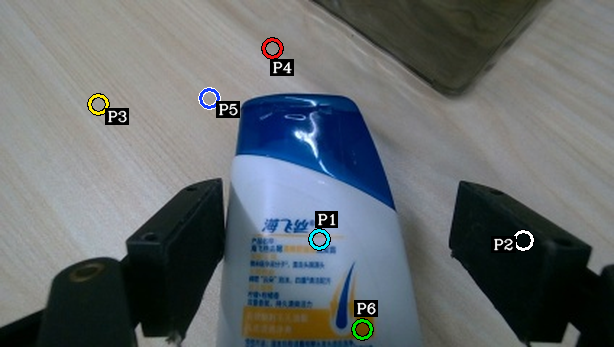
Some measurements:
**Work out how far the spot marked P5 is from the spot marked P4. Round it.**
4 cm.

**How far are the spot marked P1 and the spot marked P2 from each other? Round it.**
5 cm.

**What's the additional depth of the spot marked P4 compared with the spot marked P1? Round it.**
6 cm.

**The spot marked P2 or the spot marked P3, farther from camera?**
The spot marked P3.

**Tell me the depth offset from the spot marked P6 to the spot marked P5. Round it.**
6 cm.

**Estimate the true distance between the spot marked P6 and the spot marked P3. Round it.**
14 cm.

